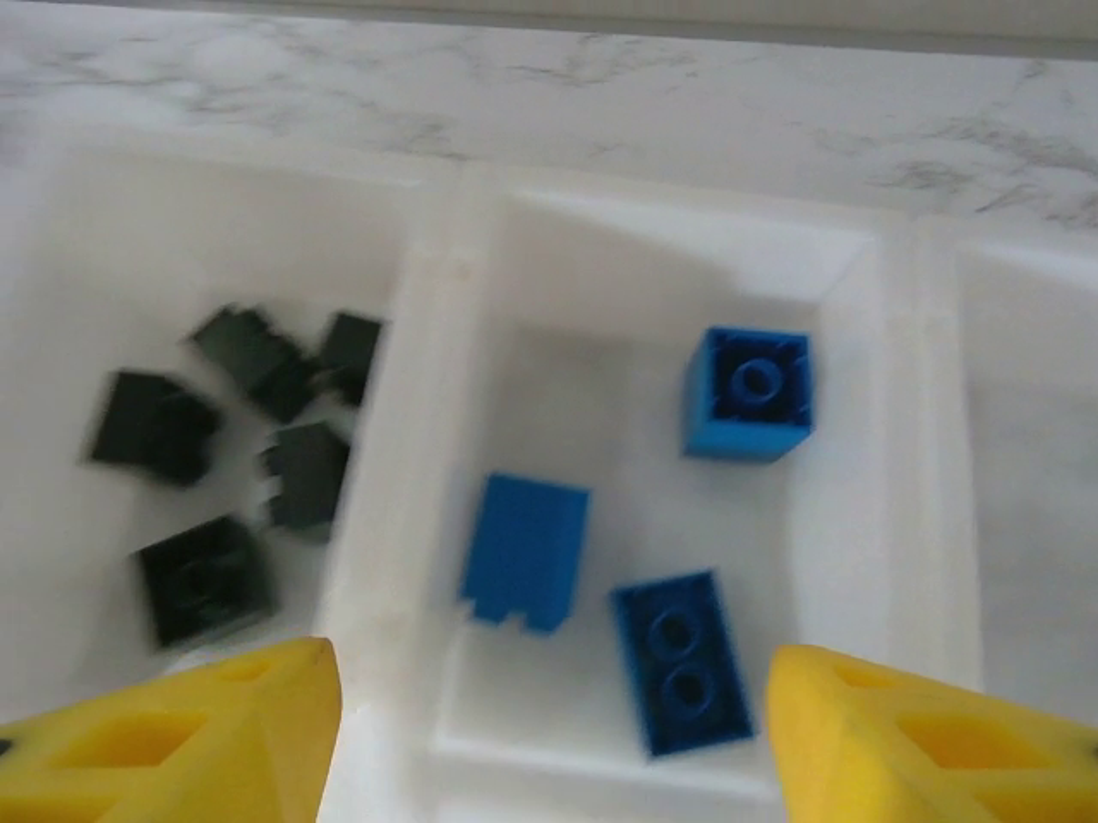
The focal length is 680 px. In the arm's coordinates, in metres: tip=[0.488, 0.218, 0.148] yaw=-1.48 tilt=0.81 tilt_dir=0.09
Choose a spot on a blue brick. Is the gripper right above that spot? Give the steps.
Blue brick: pixel (532, 522)
Going straight down, the gripper lands at: (553, 680)
Error right in the image ≈ -0.006 m
Error up in the image ≈ 0.043 m
Image right, in the arm's axes = (cos(yaw), sin(yaw)) = (cos(-1.48), sin(-1.48)) = (0.091, -0.996)
Image up, in the arm's axes = (-sin(yaw), cos(yaw)) = (0.996, 0.091)
Move = error right × image right + error up × image up = -0.006 × (0.091, -0.996) + 0.043 × (0.996, 0.091) = (0.042, 0.010) m
New position = tip + move = (0.488, 0.218) + (0.042, 0.010) = (0.530, 0.228) m
Distance to move = √(0.042² + 0.010²) = 0.043 m
Lined up (within 0.02 m)? 0.043 ≥ 0.02, so no
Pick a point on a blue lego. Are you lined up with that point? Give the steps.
Blue lego: pixel (688, 690)
Going straight down, the gripper lands at: (553, 680)
Error right in the image ≈ 0.039 m
Error up in the image ≈ -0.003 m
Image right, in the arm's axes = (cos(yaw), sin(yaw)) = (cos(-1.48), sin(-1.48)) = (0.091, -0.996)
Image up, in the arm's axes = (-sin(yaw), cos(yaw)) = (0.996, 0.091)
Move = error right × image right + error up × image up = 0.039 × (0.091, -0.996) + (-0.003) × (0.996, 0.091) = (0.001, -0.039) m
New position = tip + move = (0.488, 0.218) + (0.001, -0.039) = (0.489, 0.179) m
Distance to move = √(0.001² + (-0.039)²) = 0.039 m
Lined up (within 0.02 m)? 0.039 ≥ 0.02, so no
